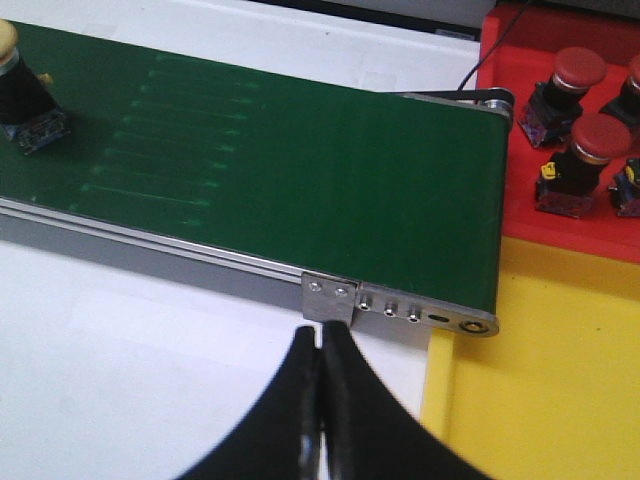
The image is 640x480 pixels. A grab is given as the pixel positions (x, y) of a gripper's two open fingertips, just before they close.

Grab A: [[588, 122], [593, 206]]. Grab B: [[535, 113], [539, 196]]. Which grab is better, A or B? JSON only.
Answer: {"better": "A", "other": "slips"}

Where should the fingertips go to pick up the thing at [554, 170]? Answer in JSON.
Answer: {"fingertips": [[543, 141], [621, 184]]}

